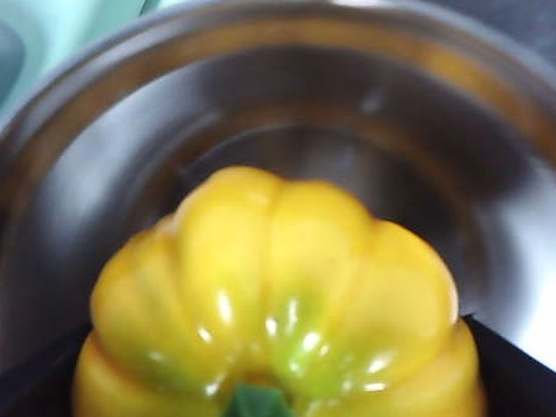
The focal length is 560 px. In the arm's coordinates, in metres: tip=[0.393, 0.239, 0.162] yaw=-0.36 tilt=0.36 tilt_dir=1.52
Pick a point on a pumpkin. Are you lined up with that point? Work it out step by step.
Pumpkin: pixel (278, 370)
Going straight down, the gripper lands at: (280, 339)
Gap right in the picture ≈ 0.003 m
Gap up in the picture ≈ 0.003 m
Picture right, in the arm's axes = (cos(yaw), sin(yaw)) = (cos(-0.36), sin(-0.36)) = (0.936, -0.352)
Picture up, in the arm's axes = (-sin(yaw), cos(yaw)) = (0.352, 0.936)
Move = gap right × picture right + gap up × picture up = 0.003 × (0.936, -0.352) + 0.003 × (0.352, 0.936) = (0.004, 0.002) m
New position = tip + move = (0.393, 0.239) + (0.004, 0.002) = (0.397, 0.241) m
Distance to move = √(0.004² + 0.002²) = 0.004 m
Lined up (within 0.02 m)? 0.004 < 0.02, so yes
